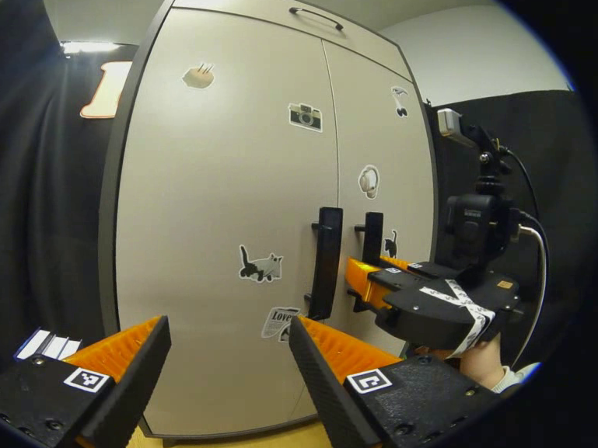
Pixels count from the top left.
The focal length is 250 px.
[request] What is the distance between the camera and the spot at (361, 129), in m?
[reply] Around 0.338 m.
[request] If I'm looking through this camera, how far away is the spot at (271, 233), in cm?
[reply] It's roughly 27.3 cm from the lens.
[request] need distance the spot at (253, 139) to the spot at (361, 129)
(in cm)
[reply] Approximately 17.3 cm.
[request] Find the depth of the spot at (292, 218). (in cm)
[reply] Close to 28.5 cm.
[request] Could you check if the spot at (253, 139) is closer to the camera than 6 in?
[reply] No
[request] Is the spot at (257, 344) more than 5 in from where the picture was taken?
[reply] Yes
